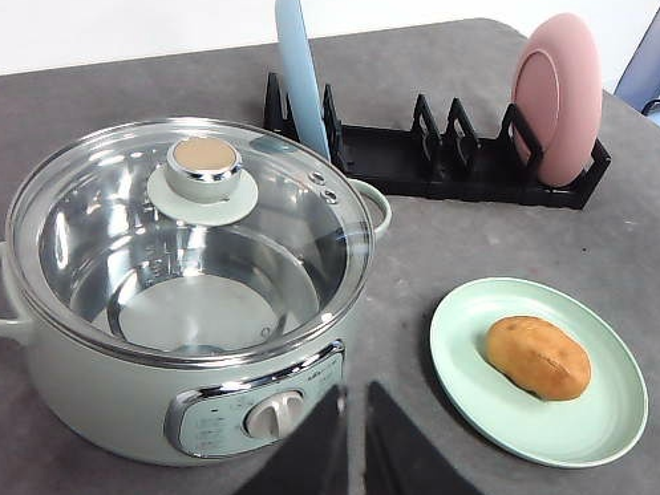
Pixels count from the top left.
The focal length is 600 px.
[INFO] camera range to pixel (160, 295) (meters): 0.50
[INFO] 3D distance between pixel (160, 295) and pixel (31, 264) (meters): 0.13
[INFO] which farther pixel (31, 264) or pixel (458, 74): pixel (458, 74)
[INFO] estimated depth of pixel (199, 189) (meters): 0.38
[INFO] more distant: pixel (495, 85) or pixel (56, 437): pixel (495, 85)
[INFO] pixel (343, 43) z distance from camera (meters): 1.00
